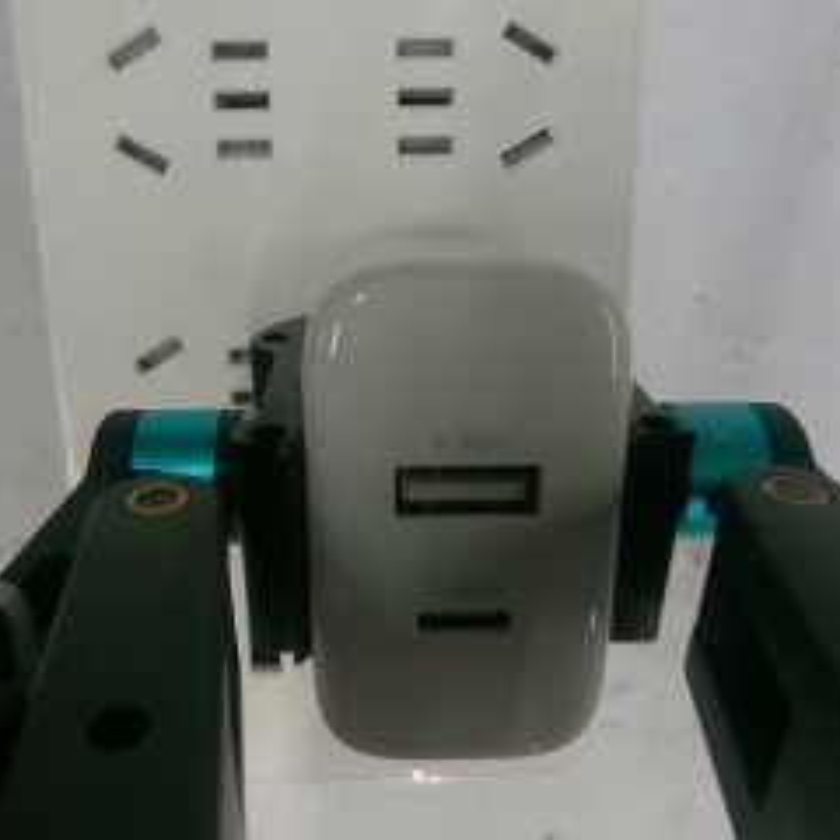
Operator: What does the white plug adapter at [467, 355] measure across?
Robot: approx. 1.1 in
